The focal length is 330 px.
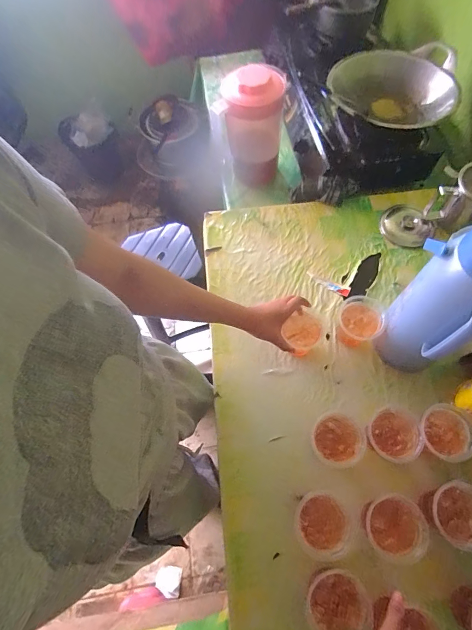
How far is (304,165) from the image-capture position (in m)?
1.013

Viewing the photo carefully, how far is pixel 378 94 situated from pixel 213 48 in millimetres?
922

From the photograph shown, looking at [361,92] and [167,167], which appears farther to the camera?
[167,167]

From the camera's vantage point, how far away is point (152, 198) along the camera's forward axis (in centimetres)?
197.5

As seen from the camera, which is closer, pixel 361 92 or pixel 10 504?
pixel 10 504

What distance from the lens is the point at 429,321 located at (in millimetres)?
537

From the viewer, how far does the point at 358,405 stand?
65.3 cm

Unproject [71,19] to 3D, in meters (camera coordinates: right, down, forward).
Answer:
(-0.712, -1.286, 1.499)

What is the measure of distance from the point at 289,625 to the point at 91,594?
3.272 feet

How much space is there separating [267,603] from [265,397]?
1.077 feet

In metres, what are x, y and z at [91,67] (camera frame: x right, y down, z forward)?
(-0.688, -1.190, 1.648)

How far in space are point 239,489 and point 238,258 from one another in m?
0.508

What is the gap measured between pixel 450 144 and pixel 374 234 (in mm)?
545

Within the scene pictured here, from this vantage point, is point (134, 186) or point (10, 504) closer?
point (10, 504)

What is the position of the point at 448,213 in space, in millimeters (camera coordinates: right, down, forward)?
(536, -254, 807)

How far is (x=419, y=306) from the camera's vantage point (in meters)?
0.541

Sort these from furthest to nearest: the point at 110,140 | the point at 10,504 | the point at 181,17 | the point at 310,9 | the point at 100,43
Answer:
the point at 110,140 → the point at 100,43 → the point at 181,17 → the point at 310,9 → the point at 10,504

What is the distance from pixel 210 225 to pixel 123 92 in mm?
1355

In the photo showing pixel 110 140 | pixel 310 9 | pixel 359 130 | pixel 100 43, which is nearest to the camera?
pixel 359 130

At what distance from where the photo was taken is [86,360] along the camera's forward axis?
24.8cm

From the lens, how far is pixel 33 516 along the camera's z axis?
191mm

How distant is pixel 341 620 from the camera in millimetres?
463

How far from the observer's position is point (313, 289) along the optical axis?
781 millimetres
